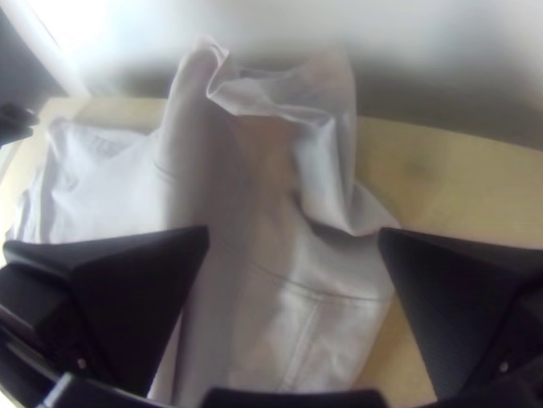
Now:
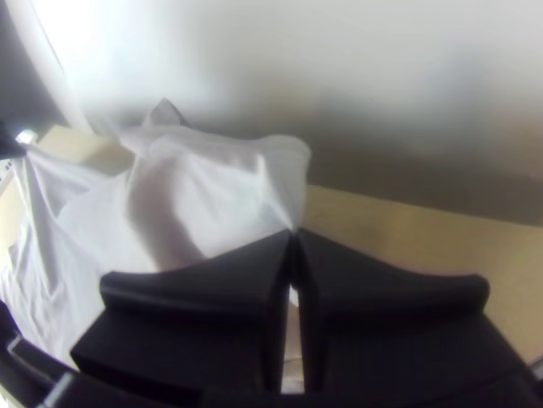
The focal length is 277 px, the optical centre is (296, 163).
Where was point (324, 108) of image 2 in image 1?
[339, 35]
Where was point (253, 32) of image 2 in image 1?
out of view
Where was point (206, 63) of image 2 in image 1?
[200, 1]
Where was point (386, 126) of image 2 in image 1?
[413, 53]
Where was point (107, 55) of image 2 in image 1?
[97, 16]
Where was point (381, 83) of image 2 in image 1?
[404, 0]
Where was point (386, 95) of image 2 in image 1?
[411, 15]
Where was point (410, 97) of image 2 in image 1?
[440, 17]
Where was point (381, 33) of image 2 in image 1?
out of view
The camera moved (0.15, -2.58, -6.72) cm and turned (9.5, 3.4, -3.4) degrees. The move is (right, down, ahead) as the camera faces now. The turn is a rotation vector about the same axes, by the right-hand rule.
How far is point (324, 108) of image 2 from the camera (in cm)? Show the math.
In image 1: (339, 35)
Lens distortion: too large to triangulate
Depth ≈ 47.3 cm
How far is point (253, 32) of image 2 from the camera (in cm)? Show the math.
In image 1: out of view, so can't triangulate
Depth ≈ 40.7 cm
